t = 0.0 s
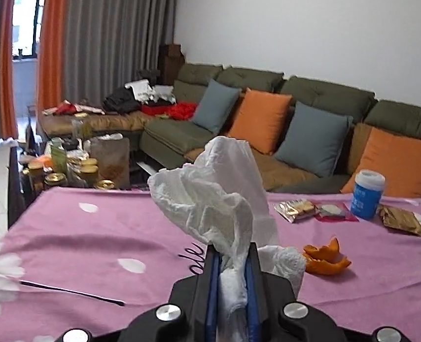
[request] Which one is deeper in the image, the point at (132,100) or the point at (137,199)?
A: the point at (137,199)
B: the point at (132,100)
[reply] B
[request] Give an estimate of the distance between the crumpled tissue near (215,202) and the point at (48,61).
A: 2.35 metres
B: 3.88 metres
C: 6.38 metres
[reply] B
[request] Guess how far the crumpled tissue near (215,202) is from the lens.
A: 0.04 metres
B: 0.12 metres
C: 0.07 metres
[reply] B
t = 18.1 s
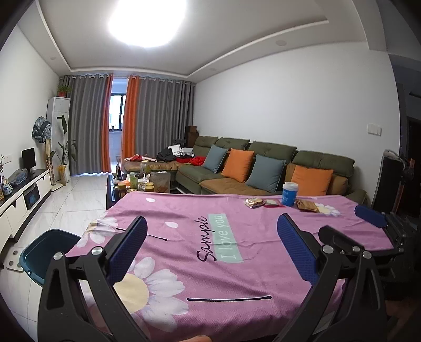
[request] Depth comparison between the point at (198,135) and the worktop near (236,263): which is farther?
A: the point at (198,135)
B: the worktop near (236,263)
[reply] A
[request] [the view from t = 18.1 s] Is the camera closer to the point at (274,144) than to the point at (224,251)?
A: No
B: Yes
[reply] A
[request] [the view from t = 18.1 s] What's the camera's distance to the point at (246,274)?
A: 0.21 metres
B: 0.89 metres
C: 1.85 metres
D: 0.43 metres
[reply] A
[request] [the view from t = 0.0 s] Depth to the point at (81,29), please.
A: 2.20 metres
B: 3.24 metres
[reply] B
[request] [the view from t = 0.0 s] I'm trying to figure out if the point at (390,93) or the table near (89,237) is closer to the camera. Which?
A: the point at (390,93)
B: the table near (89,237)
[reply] B
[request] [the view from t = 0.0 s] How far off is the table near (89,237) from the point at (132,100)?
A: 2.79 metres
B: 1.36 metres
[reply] A
